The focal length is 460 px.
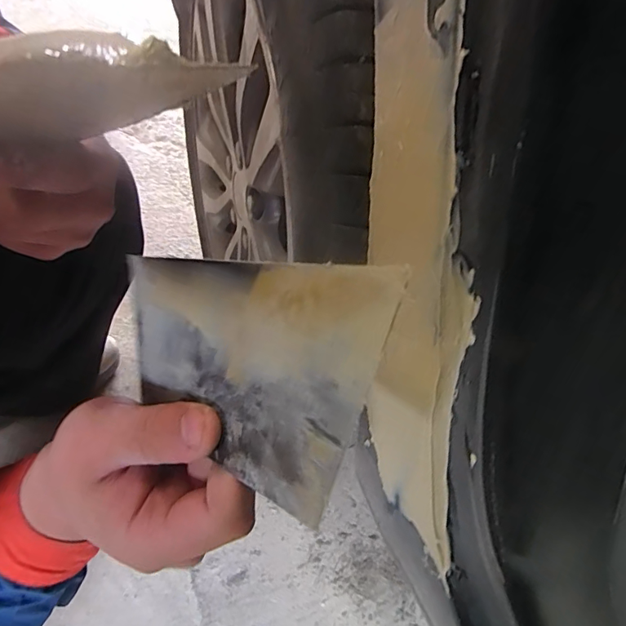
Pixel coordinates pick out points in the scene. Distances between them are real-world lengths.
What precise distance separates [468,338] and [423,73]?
0.082 metres

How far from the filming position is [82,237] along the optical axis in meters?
0.243

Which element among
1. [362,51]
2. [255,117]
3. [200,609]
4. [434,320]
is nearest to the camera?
[434,320]

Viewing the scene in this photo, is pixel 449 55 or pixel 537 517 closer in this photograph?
pixel 449 55

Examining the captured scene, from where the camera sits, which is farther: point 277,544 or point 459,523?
point 277,544

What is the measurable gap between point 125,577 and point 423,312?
61.3cm

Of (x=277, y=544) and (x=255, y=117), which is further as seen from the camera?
(x=277, y=544)

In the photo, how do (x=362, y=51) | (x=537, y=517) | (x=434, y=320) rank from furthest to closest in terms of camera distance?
(x=362, y=51), (x=537, y=517), (x=434, y=320)

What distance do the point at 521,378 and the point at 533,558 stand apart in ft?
0.280

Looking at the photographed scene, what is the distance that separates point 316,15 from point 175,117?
3.699 ft

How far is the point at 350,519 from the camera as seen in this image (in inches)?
25.08

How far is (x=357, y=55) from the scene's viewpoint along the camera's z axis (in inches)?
10.51

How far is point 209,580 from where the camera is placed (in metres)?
0.562

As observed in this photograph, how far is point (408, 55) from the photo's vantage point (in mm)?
149

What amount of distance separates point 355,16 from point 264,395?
22.4 cm

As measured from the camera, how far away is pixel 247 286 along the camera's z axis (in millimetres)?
139

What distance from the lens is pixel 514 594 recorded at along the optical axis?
194 millimetres

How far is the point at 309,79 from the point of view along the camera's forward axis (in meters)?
0.284

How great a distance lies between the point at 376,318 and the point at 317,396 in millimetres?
29

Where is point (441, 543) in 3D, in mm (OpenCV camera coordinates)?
(57, 104, 202)

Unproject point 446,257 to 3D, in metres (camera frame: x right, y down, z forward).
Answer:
(0.041, -0.016, 0.152)

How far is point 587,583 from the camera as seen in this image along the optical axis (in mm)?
185

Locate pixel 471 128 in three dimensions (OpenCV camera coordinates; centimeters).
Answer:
(4.2, -4.9, 13.7)
